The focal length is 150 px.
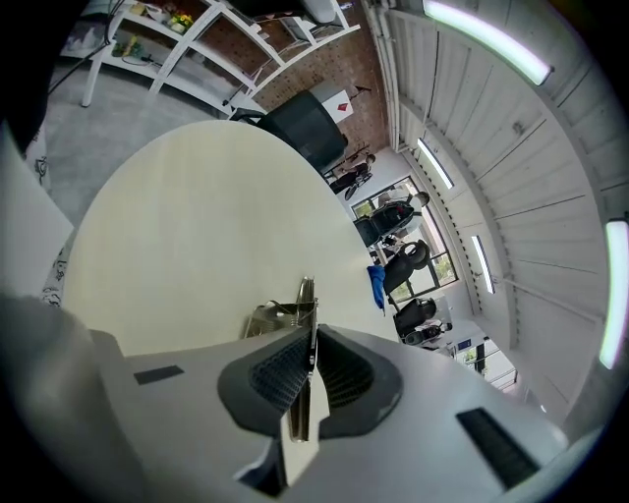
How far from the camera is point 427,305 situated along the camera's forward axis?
49.37 inches

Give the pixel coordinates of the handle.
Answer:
[307,300]

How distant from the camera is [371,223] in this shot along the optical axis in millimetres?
1533

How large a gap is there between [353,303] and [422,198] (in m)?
1.926

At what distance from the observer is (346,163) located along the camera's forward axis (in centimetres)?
357.5

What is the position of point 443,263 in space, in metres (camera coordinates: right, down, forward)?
(3.632, 0.357, 3.416)

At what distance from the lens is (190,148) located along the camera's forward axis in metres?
0.122

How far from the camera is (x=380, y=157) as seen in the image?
391.1cm

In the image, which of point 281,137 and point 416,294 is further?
point 416,294

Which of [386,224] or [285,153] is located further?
[386,224]

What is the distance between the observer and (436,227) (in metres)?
3.483

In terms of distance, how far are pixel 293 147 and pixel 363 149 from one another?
364.9cm

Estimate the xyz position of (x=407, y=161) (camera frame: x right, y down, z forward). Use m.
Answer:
(2.785, -2.700, 3.656)

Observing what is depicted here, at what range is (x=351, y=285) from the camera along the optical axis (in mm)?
374

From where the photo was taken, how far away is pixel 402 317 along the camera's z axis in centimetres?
138.0

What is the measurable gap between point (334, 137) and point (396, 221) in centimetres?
103.8

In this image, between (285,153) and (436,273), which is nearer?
(285,153)

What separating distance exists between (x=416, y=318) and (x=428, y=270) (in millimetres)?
3336
